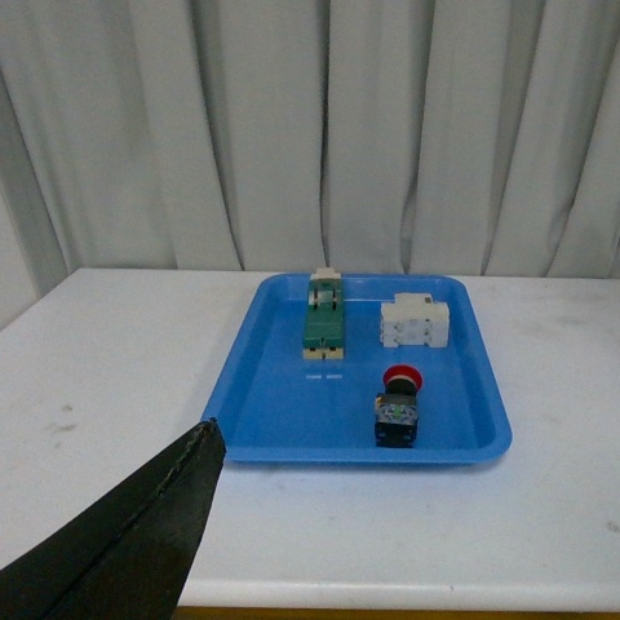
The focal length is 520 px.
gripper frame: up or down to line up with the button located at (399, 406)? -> down
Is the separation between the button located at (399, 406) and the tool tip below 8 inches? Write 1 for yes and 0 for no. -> 0
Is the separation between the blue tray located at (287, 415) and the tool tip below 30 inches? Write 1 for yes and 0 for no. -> 1
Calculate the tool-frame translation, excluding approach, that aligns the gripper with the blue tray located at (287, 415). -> left: 3.7 inches, down: 10.0 inches
